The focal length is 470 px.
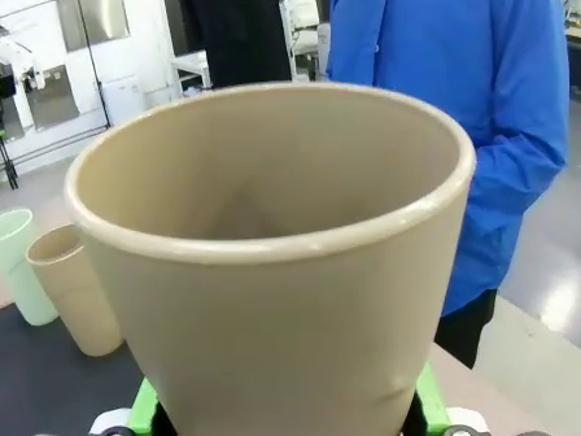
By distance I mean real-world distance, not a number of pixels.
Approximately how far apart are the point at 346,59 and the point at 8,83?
0.646 m

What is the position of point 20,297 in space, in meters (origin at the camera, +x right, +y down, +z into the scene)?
(-0.382, 0.109, 0.584)

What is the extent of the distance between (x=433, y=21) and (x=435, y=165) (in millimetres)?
549

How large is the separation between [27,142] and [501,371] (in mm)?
3942

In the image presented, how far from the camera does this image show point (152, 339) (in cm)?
7.6

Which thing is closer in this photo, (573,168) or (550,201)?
(550,201)

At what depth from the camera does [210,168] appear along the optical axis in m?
0.124

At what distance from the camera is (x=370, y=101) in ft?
0.361

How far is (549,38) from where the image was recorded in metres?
0.504

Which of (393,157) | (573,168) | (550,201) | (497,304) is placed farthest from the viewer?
(573,168)

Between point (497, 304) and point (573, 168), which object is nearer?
point (497, 304)

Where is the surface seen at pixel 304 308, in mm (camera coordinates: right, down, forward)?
(2, 13, 65)

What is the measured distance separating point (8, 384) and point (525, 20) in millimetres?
806

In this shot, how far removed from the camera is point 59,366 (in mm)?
534

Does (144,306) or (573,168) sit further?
(573,168)

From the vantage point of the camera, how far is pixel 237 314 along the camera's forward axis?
0.066 metres

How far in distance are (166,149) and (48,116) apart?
4.246m

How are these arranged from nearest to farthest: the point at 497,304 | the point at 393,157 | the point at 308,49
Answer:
the point at 393,157, the point at 497,304, the point at 308,49

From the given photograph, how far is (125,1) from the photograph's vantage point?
12.246 ft

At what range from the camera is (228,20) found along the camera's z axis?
2160 mm

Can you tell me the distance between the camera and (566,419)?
124.5 cm

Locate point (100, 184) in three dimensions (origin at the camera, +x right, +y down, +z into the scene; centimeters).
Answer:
(-4.0, -0.7, 9.5)

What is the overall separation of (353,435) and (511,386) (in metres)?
1.617
